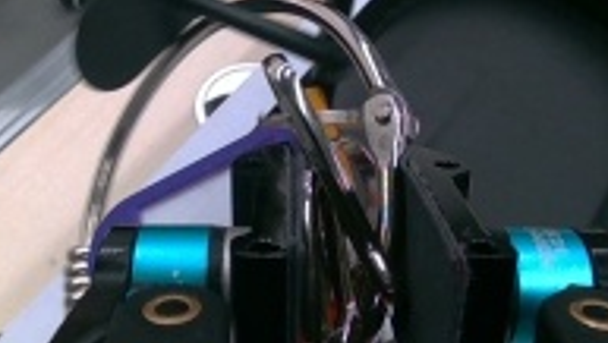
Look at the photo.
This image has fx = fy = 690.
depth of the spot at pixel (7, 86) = 1122 millimetres
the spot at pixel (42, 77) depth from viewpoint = 1134 millimetres
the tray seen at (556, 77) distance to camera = 360 millimetres
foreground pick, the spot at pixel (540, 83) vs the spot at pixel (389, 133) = The spot at pixel (389, 133)
